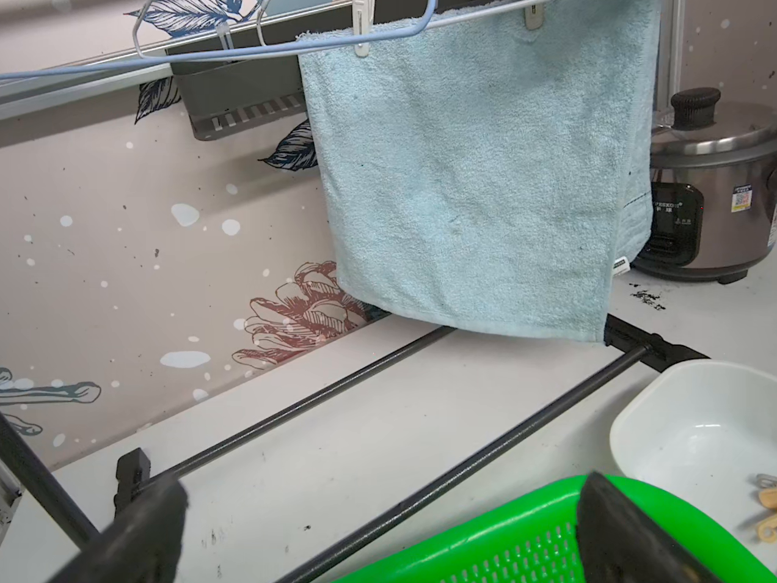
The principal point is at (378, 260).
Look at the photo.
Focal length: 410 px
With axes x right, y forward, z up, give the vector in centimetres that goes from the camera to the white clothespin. -1.4, 34.8, 20.1
